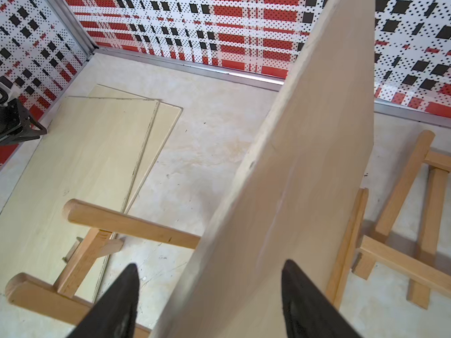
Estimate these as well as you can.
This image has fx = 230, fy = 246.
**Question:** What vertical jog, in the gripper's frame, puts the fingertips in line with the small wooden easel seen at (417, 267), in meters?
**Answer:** Move the gripper 0.184 meters down.

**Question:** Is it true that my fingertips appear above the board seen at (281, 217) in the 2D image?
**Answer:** No.

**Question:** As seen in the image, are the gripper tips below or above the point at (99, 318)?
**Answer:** The gripper tips appear above the point at (99, 318) in the image.

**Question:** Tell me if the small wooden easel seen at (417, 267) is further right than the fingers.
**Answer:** Yes

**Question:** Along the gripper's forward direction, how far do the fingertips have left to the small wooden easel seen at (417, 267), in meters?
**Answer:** Still 0.149 meters.

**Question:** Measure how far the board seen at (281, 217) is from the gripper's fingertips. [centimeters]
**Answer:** 7.8 centimeters from the fingertips.

